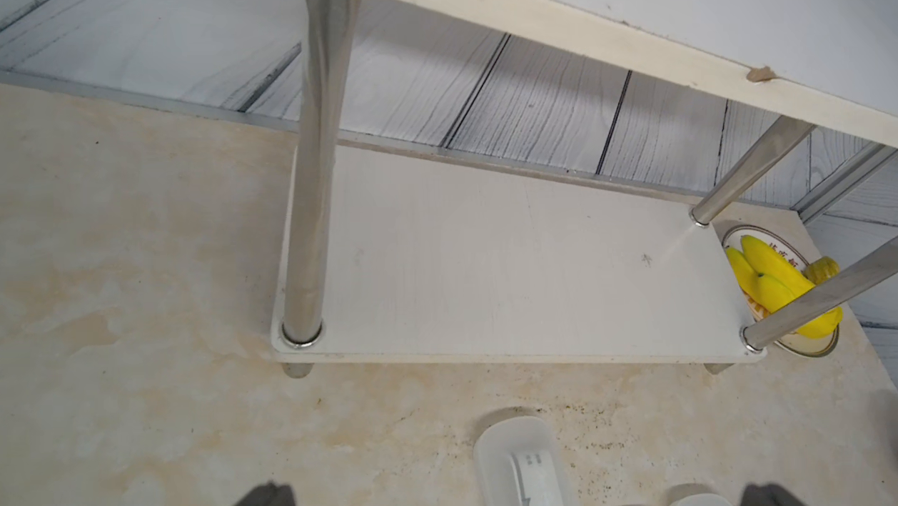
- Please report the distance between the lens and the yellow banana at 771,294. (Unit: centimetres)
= 60.1
